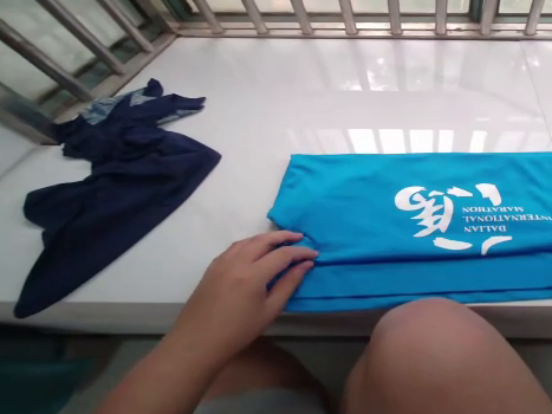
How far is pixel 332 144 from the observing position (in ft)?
4.379

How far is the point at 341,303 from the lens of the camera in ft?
1.504

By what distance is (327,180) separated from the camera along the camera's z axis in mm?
544

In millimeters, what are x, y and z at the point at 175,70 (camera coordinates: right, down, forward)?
(-240, -433, 970)

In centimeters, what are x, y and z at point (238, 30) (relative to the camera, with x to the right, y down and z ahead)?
(-10.3, -51.5, 83.1)

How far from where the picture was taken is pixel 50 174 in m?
0.728

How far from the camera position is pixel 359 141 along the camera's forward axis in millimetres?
1265

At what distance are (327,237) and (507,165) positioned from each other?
276 mm

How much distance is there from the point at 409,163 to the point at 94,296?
412 mm

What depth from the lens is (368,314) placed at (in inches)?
17.56

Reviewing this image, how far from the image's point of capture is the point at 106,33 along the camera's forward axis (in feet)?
2.663

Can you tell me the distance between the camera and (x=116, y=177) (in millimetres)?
638

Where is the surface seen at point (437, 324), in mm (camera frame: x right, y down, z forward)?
(140, 138, 344)

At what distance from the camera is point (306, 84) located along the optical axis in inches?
37.88
